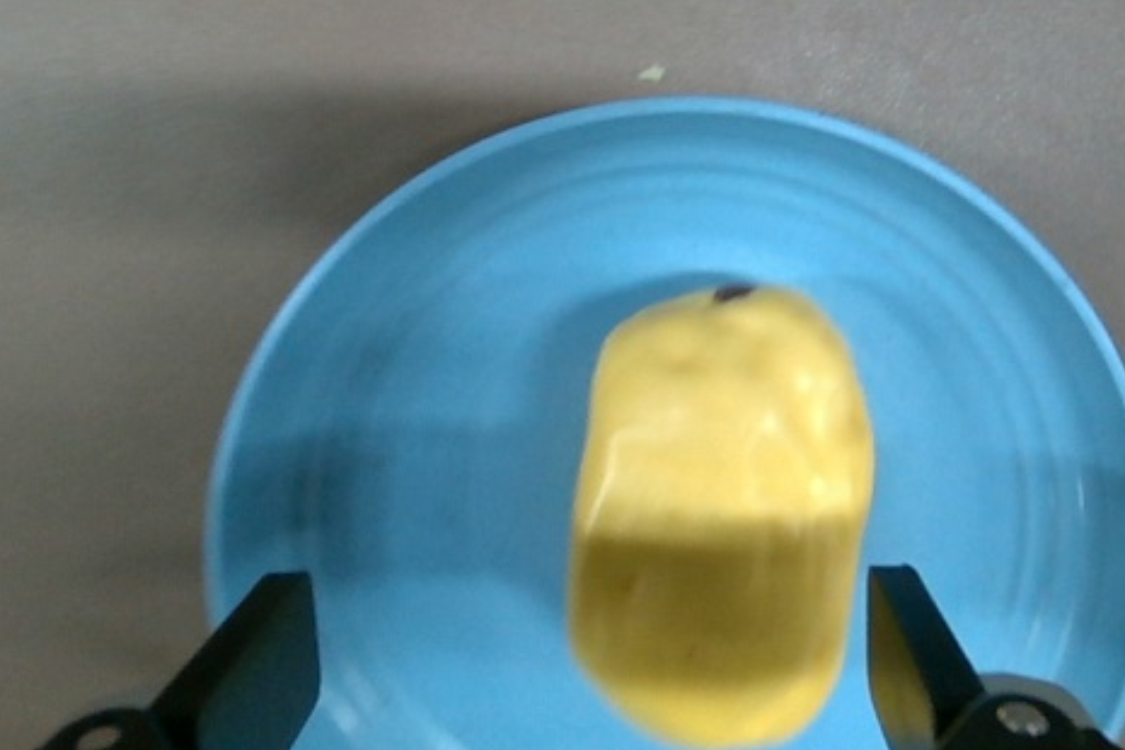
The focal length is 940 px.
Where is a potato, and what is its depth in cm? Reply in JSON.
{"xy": [722, 514], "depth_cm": 16.7}
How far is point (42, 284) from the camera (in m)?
0.21
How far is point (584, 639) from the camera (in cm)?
17.8
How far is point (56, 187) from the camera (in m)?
0.20
